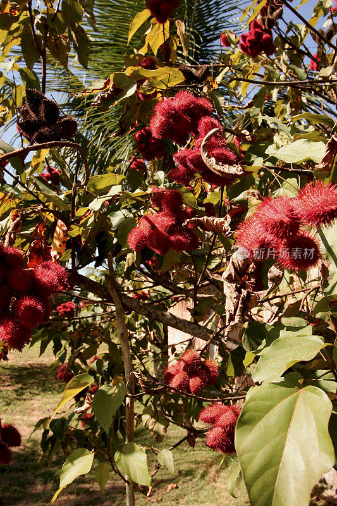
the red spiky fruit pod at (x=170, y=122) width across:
0.05 meters
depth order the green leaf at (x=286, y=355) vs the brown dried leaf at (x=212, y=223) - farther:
the brown dried leaf
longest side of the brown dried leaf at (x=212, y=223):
0.05 meters
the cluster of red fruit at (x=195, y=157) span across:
0.08 meters
